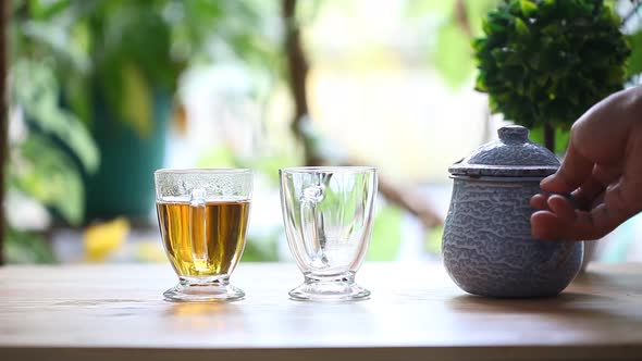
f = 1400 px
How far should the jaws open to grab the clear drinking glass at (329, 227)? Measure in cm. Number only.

6.5

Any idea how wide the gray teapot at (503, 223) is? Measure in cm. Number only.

10.3

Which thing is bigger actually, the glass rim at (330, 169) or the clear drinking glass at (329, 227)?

clear drinking glass

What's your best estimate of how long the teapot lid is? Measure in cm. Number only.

8.0

